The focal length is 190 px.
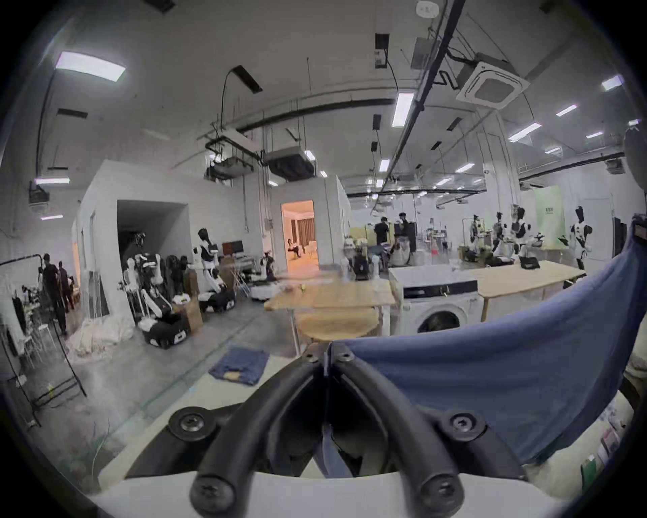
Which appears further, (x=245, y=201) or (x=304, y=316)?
(x=245, y=201)

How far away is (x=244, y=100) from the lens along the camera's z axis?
12.284 ft

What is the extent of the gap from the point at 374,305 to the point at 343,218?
5.66 meters

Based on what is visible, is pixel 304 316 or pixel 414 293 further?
pixel 304 316

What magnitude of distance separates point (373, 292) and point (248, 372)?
1.05m

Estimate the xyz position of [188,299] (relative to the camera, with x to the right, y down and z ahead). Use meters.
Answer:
(-2.041, 0.609, 2.393)

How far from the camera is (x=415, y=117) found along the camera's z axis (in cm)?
304.1

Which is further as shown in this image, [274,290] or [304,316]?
[274,290]

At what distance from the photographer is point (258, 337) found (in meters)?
2.24

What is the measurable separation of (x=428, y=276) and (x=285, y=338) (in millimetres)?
1776

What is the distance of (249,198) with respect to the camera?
18.480 feet

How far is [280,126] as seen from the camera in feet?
18.04

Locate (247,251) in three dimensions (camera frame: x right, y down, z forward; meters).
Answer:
(-2.420, -0.272, 5.806)

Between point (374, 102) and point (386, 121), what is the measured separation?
143.41 inches

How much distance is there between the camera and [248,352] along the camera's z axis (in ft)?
3.05

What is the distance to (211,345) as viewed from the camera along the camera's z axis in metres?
1.99

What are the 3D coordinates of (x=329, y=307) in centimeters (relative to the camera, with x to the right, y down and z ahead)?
(3.8, 33.0, 128.8)

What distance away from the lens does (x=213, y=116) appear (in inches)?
158.55

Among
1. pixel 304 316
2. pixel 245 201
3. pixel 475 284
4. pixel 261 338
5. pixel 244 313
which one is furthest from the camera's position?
pixel 245 201

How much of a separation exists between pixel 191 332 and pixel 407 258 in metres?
4.86

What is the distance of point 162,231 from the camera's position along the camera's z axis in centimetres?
400.2

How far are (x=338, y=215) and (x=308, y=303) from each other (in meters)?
5.02

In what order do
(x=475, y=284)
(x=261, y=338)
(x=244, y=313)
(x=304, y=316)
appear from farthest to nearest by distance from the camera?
(x=244, y=313), (x=261, y=338), (x=304, y=316), (x=475, y=284)
